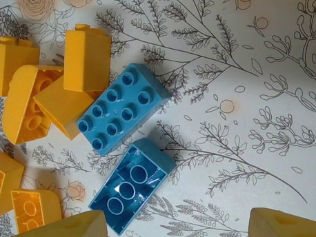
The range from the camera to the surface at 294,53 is 15 centimetres.
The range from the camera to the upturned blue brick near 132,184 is 18 centimetres.
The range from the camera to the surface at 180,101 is 19 centimetres.
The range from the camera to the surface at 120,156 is 21 centimetres.
